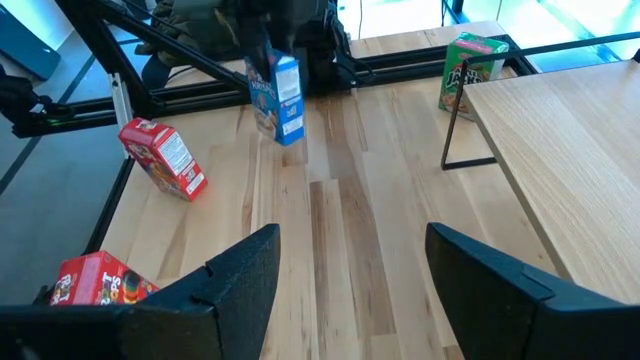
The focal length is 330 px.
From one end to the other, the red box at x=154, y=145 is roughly 138 millimeters.
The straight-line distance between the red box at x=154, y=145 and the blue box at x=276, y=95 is 173 millimeters.
